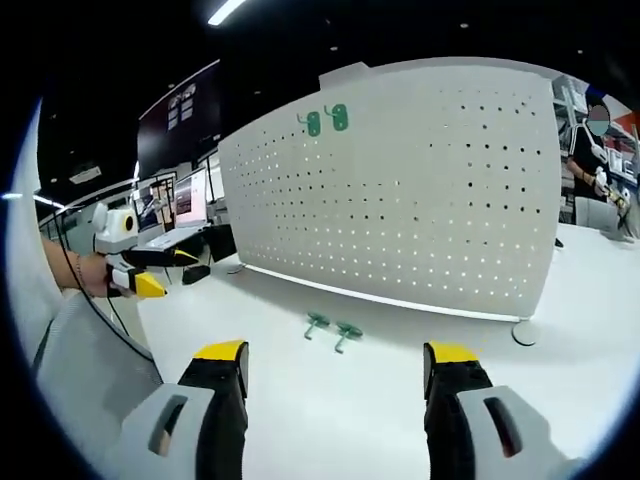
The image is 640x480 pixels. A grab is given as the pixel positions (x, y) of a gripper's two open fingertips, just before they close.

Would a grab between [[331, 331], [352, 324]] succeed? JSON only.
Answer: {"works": true}

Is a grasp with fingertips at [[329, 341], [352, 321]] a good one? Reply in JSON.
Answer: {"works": true}

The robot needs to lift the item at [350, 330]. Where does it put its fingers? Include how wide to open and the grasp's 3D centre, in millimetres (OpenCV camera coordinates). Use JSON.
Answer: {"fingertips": [[348, 349], [352, 321]], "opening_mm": 60, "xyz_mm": [27, 130, 290]}

